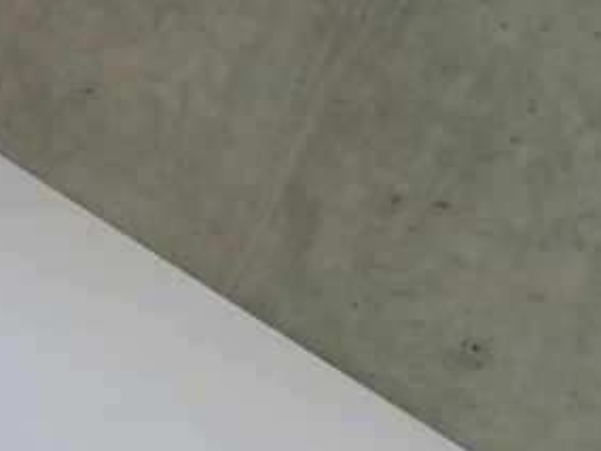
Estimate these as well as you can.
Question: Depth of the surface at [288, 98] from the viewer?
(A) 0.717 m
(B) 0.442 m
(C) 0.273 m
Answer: A

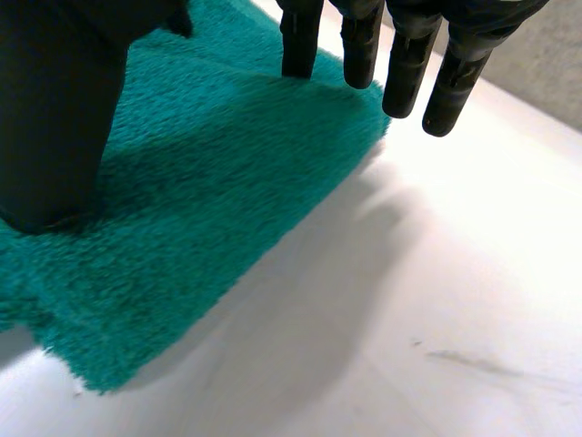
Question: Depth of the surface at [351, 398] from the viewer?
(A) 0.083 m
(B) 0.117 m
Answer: B

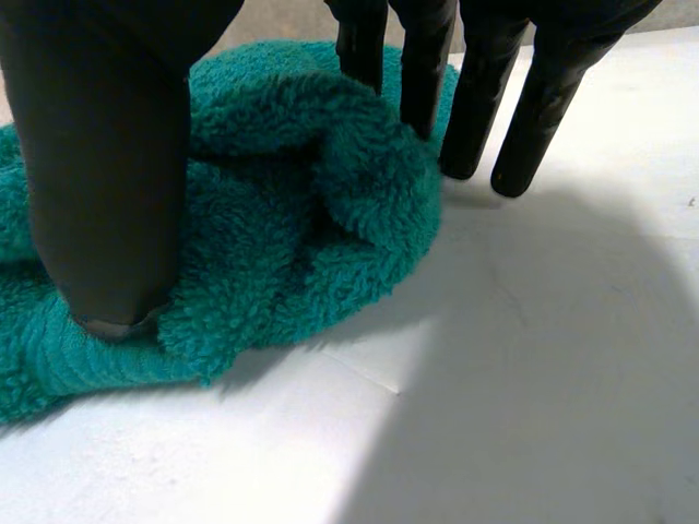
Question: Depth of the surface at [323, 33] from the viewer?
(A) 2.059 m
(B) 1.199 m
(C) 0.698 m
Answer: C

